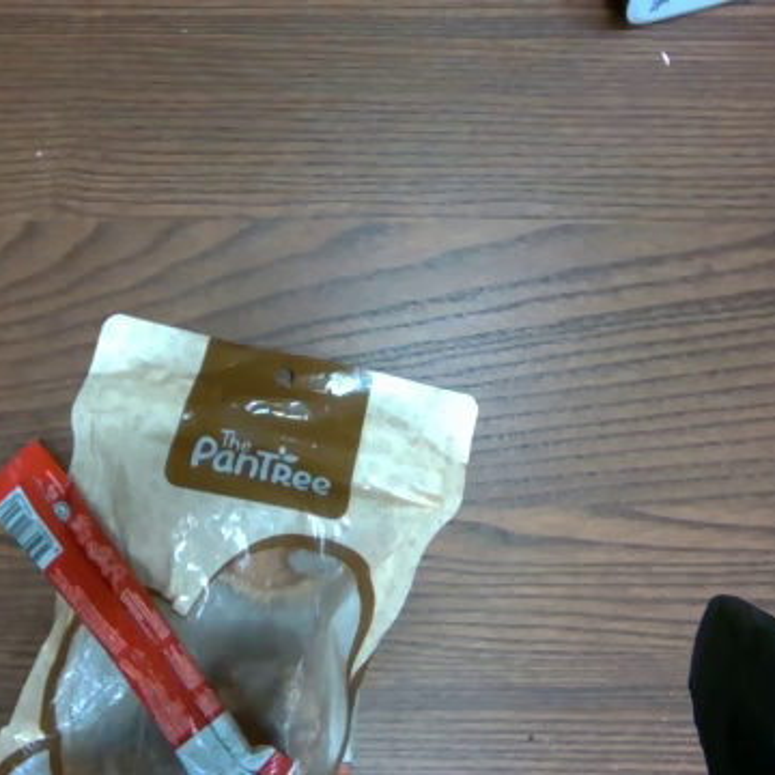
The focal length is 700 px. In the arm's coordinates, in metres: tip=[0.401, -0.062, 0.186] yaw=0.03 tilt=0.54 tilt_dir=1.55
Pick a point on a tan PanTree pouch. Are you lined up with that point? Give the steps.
Tan PanTree pouch: pixel (268, 466)
Spot straight below the gripper: (294, 520)
Gap right in the picture ~ -0.010 m
Gap up in the picture ~ 0.019 m
Picture right, in the arm's axes = (cos(yaw), sin(yaw)) = (cos(0.03), sin(0.03)) = (1.000, 0.030)
Picture up, in the arm's axes = (-sin(yaw), cos(yaw)) = (-0.030, 1.000)
Move = gap right * picture right + gap up * picture up = -0.010 * (1.000, 0.030) + 0.019 * (-0.030, 1.000) = (-0.011, 0.019) m
Goal = tip + move = (0.401, -0.062) + (-0.011, 0.019) = (0.390, -0.043) m
Length of the move = sqrt((-0.011)**2 + 0.019**2) = 0.022 m
Lined up (within 0.02 m)? 0.022 >= 0.02, so no
